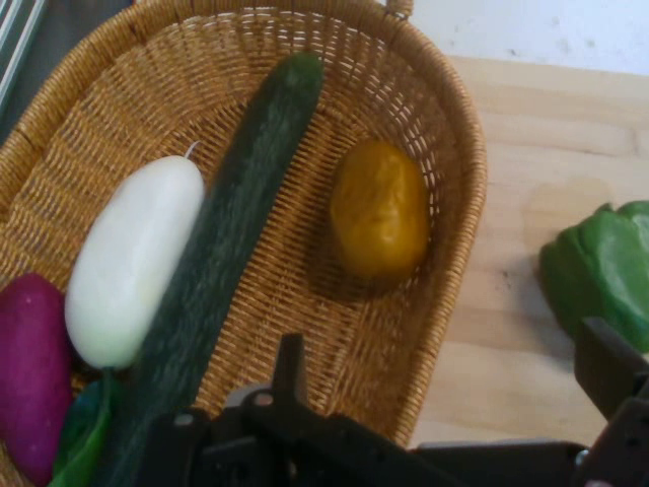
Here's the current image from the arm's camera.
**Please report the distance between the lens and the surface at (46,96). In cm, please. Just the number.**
36.7

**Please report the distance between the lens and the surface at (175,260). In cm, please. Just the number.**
35.3

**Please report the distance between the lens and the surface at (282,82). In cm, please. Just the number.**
39.9

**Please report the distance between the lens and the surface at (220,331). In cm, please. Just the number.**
34.6

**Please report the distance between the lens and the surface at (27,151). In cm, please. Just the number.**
36.8

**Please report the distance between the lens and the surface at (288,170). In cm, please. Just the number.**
41.7

